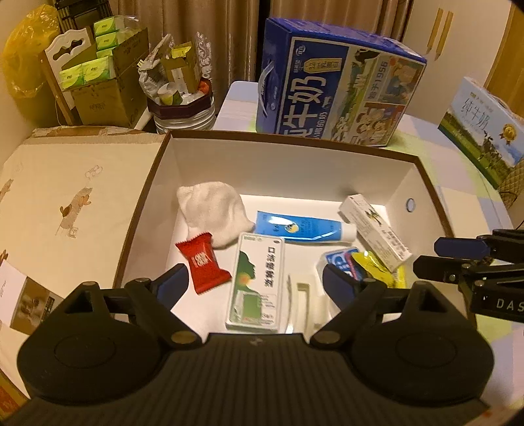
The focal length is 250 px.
Placing cropped thumbnails of the blue tube and the red candy at (206,274) side by side in their original left-to-right order, which would be at the right end, the red candy at (206,274) or the blue tube? The blue tube
Moving from the red candy at (206,274) to the blue tube, does the horizontal pixel coordinate increase? Yes
